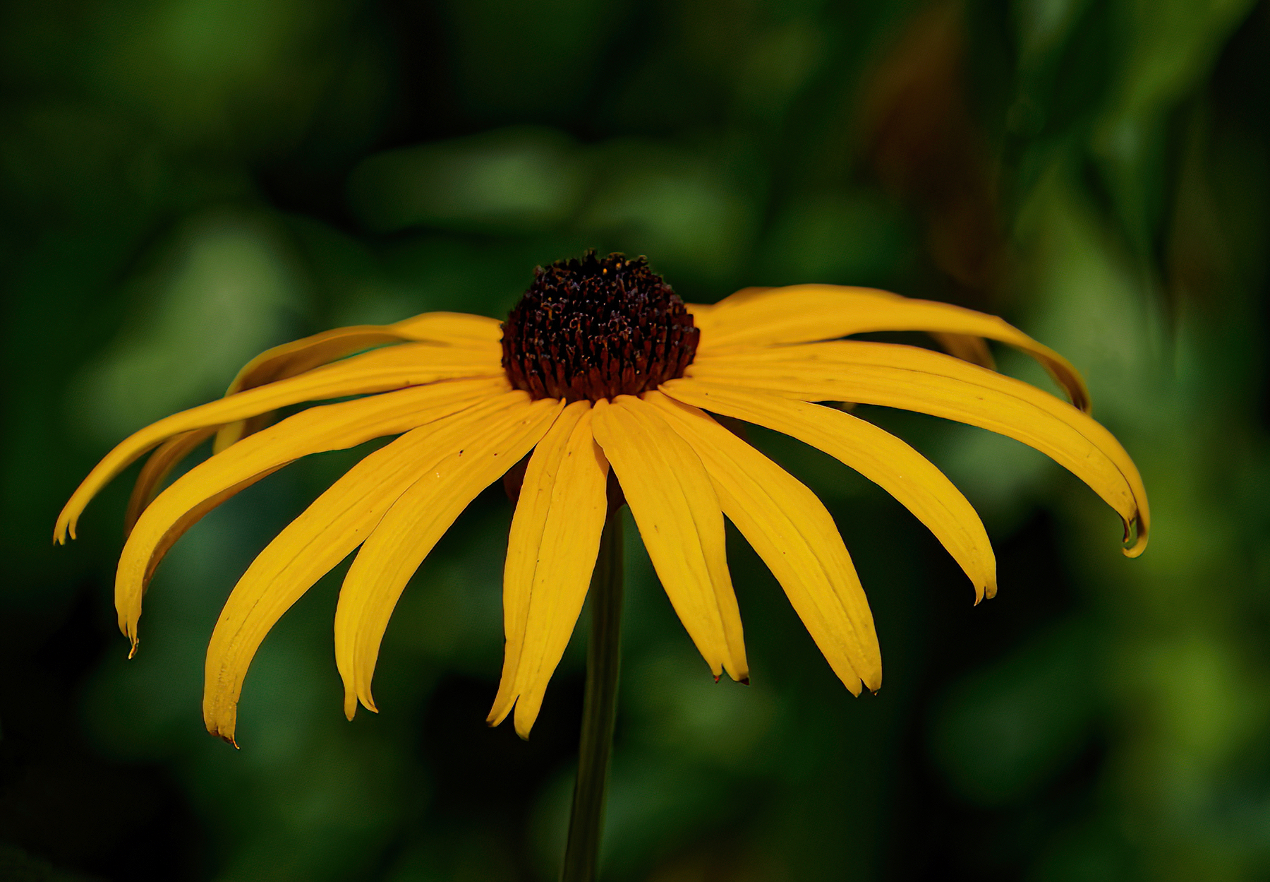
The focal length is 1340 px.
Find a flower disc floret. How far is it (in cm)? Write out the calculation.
Position in the image: (597, 330)
Opposite edges: (503, 341), (691, 320)
Apparent size = √((691 - 503)² + (341 - 320)²) = 189 px
Physical size ≈ 1.4 cm
Distance from the camera = focal length × physical size / apparent size = 1340 × 1.4 / 189 = 9.9 cm
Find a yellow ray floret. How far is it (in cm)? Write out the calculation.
Position in the image: (947, 402)
Opposite edges: (700, 360), (1134, 467)
Apparent size = √((1134 - 700)² + (467 - 360)²) = 447 px
Physical size ≈ 3.1 cm
Distance from the camera = focal length × physical size / apparent size = 1340 × 3.1 / 447 = 9.3 cm
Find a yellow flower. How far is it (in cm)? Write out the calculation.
Position in the image: (573, 428)
Opposite edges: (63, 520), (1084, 413)
Apparent size = √((1084 - 63)² + (520 - 413)²) = 1027 px
Physical size ≈ 6.9 cm
Distance from the camera = focal length × physical size / apparent size = 1340 × 6.9 / 1027 = 9.0 cm
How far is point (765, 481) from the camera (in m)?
0.084
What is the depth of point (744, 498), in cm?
8.3
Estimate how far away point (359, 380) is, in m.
0.101
